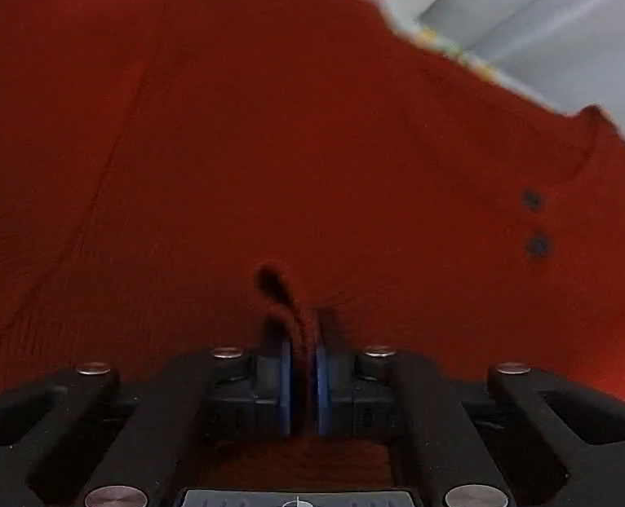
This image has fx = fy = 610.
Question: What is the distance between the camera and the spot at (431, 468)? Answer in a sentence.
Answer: The camera is separated from the spot at (431, 468) by 7 centimeters.

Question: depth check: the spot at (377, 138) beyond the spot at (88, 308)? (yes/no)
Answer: yes

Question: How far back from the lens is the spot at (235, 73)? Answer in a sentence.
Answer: The depth of the spot at (235, 73) is 19 centimeters.

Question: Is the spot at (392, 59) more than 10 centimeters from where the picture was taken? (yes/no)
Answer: yes

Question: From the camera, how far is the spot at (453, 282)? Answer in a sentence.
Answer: From the lens, the spot at (453, 282) is about 21 centimeters away.

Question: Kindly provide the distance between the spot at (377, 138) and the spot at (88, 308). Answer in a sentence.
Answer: The actual distance between the spot at (377, 138) and the spot at (88, 308) is close to 12 centimeters.

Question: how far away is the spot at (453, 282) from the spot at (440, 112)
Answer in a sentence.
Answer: From the spot at (440, 112) to the spot at (453, 282) it is 7 centimeters.

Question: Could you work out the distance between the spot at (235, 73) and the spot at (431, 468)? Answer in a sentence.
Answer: The spot at (431, 468) lies at a distance from the spot at (235, 73) of about 15 centimeters.

